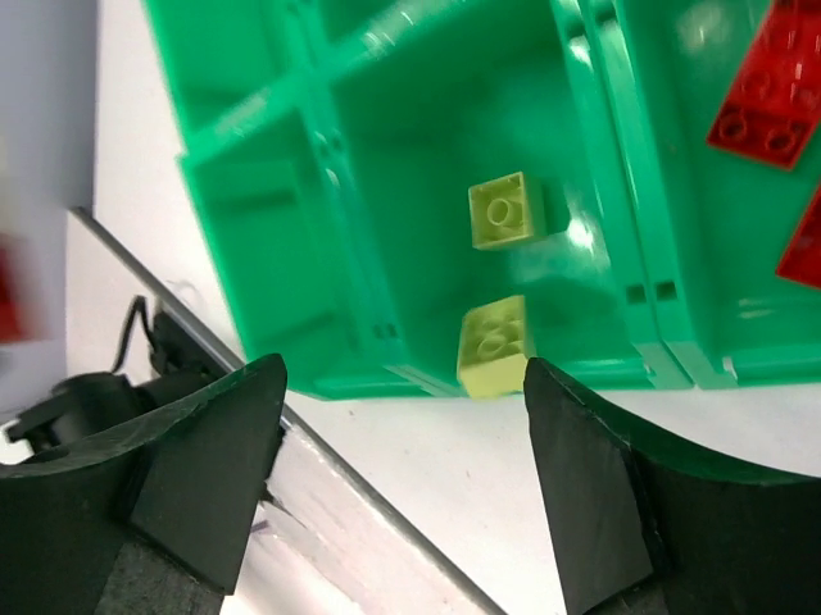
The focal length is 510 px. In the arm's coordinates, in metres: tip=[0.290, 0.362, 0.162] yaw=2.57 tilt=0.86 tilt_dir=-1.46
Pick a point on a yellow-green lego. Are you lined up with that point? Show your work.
Yellow-green lego: pixel (506, 204)
Going straight down, the gripper lands at: (576, 287)
Error right in the picture ~ -0.028 m
Error up in the picture ~ 0.042 m
Picture right, in the arm's axes = (cos(yaw), sin(yaw)) = (cos(2.57), sin(2.57)) = (-0.841, 0.541)
Picture up, in the arm's axes = (-sin(yaw), cos(yaw)) = (-0.541, -0.841)
Move = error right * picture right + error up * picture up = -0.028 * (-0.841, 0.541) + 0.042 * (-0.541, -0.841) = (0.001, -0.050) m
Goal = tip + move = (0.290, 0.362) + (0.001, -0.050) = (0.291, 0.312) m
Length of the move = sqrt(0.001**2 + (-0.050)**2) = 0.050 m
Lined up (within 0.02 m)? 0.050 >= 0.02, so no
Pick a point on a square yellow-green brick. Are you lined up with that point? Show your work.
Square yellow-green brick: pixel (494, 346)
Going straight down, the gripper lands at: (576, 287)
Error right in the picture ~ -0.015 m
Error up in the picture ~ -0.021 m
Picture right, in the arm's axes = (cos(yaw), sin(yaw)) = (cos(2.57), sin(2.57)) = (-0.841, 0.541)
Picture up, in the arm's axes = (-sin(yaw), cos(yaw)) = (-0.541, -0.841)
Move = error right * picture right + error up * picture up = -0.015 * (-0.841, 0.541) + (-0.021) * (-0.541, -0.841) = (0.024, 0.010) m
Goal = tip + move = (0.290, 0.362) + (0.024, 0.010) = (0.314, 0.372) m
Length of the move = sqrt(0.024**2 + 0.010**2) = 0.026 m
Lined up (within 0.02 m)? 0.026 >= 0.02, so no
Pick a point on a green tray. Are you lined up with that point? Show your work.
Green tray: pixel (343, 122)
Going straight down, the gripper lands at: (576, 287)
Error right in the picture ~ -0.081 m
Error up in the picture ~ 0.079 m
Picture right, in the arm's axes = (cos(yaw), sin(yaw)) = (cos(2.57), sin(2.57)) = (-0.841, 0.541)
Picture up, in the arm's axes = (-sin(yaw), cos(yaw)) = (-0.541, -0.841)
Move = error right * picture right + error up * picture up = -0.081 * (-0.841, 0.541) + 0.079 * (-0.541, -0.841) = (0.025, -0.110) m
Goal = tip + move = (0.290, 0.362) + (0.025, -0.110) = (0.315, 0.252) m
Length of the move = sqrt(0.025**2 + (-0.110)**2) = 0.113 m
Lined up (within 0.02 m)? 0.113 >= 0.02, so no
